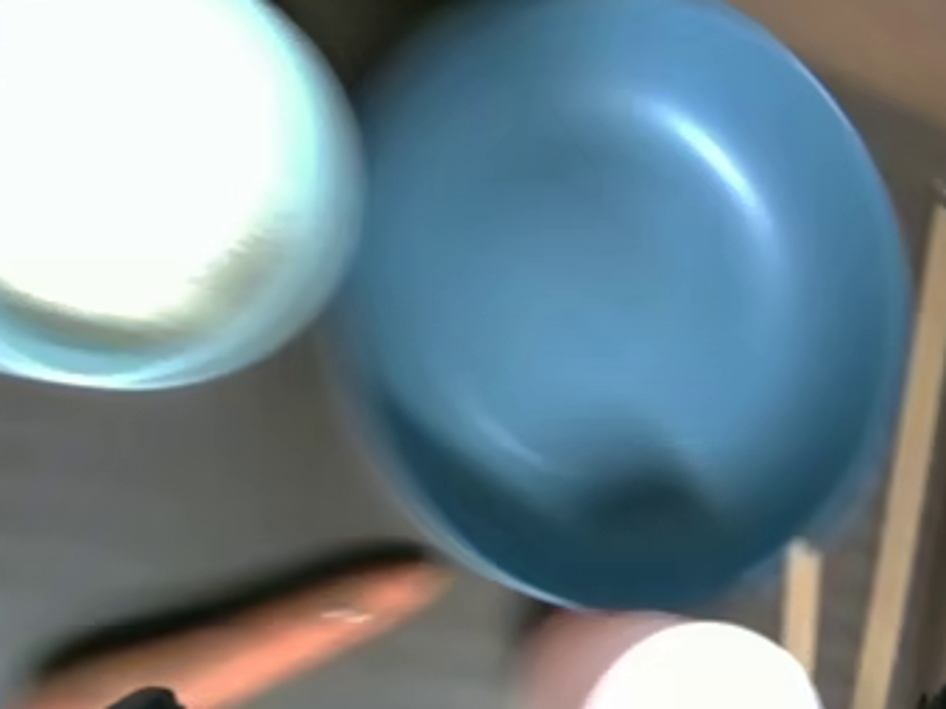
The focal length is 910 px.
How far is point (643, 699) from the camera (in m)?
0.245
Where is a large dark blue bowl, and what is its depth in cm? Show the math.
Pixel: (626, 300)
Edge pixels: (358, 259), (906, 329)
Apparent span = √((906 − 358)² + (329 − 259)²) = 552 px
Real span ≈ 19.2 cm
Depth = focal length × real span ÷ apparent span = 910 × 19.2 ÷ 552 = 31.7 cm
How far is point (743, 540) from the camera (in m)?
0.309
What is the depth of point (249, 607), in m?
0.288
